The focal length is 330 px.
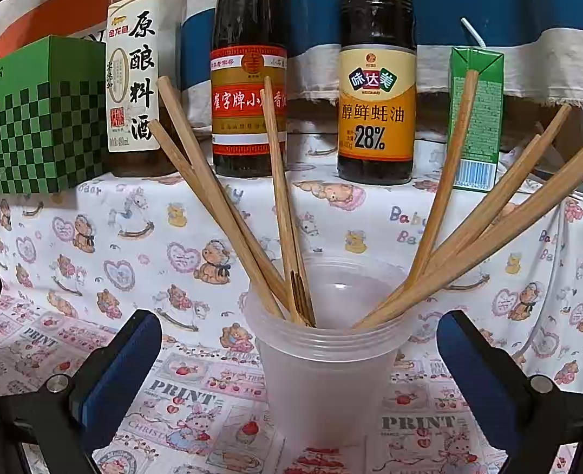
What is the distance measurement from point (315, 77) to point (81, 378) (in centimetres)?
26.0

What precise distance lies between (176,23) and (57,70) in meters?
0.113

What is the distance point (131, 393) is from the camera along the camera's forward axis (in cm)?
7.8

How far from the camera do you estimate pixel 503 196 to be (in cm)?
14.4

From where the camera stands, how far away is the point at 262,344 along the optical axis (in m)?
0.164

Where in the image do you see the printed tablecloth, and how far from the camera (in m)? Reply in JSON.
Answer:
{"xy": [170, 241], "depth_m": 0.249}

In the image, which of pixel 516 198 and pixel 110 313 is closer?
pixel 516 198

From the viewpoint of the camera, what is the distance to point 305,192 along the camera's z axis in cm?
22.3

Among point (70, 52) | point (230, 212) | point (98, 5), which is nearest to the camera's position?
point (230, 212)

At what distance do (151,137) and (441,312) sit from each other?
27.6cm

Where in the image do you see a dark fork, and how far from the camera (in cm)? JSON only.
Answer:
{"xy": [299, 293], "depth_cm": 18.9}

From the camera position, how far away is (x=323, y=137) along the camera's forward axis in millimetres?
318

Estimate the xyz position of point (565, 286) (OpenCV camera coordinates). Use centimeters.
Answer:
(22.4, 4.5, 20.2)

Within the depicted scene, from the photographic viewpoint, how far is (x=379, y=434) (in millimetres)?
190

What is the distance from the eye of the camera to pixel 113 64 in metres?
0.230

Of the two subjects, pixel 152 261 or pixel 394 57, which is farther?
pixel 152 261

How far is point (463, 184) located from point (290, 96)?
0.173m

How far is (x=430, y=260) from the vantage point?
6.35 inches

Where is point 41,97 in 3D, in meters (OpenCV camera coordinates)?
(-0.202, -0.107, 0.193)
